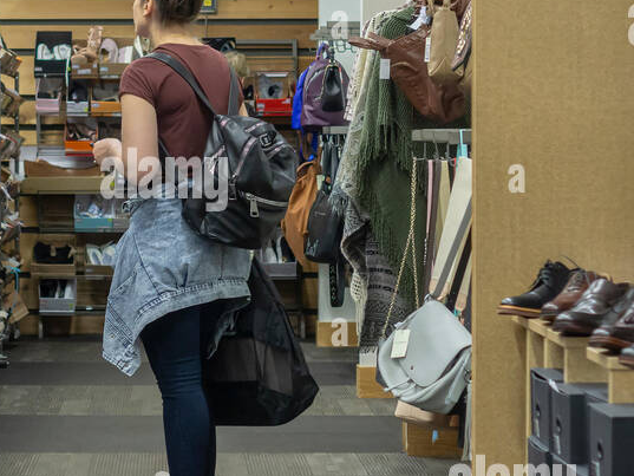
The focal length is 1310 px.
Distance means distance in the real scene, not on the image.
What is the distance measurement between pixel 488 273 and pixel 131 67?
1.23m

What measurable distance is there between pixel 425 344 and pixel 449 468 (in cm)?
84

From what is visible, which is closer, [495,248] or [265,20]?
[495,248]

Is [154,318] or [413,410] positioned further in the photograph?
[413,410]

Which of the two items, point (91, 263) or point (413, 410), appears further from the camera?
point (91, 263)

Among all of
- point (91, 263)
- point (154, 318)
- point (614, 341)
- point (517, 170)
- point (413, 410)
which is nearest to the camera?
point (614, 341)

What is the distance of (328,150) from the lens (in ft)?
22.1

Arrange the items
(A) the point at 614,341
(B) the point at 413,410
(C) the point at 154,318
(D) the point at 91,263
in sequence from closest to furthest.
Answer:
(A) the point at 614,341 → (C) the point at 154,318 → (B) the point at 413,410 → (D) the point at 91,263

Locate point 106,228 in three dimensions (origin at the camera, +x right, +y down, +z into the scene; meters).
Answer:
(-1.37, -0.06, 8.48)

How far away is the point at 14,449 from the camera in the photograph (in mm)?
5044

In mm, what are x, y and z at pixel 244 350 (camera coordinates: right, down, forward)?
(-201, 313, 3662)

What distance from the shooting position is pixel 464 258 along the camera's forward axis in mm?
4354

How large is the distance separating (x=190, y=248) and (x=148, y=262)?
119 mm

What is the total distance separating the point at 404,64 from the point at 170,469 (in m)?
1.61

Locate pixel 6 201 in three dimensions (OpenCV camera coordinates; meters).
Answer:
(-1.82, -0.21, 7.55)

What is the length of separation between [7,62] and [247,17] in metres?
2.17

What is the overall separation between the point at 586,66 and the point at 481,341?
1.98 ft

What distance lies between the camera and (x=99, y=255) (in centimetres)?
859

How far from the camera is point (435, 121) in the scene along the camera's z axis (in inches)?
190

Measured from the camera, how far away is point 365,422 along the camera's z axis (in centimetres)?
576

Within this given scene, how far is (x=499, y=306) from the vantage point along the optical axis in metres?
2.71

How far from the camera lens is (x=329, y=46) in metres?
7.42

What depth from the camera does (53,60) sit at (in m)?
8.43
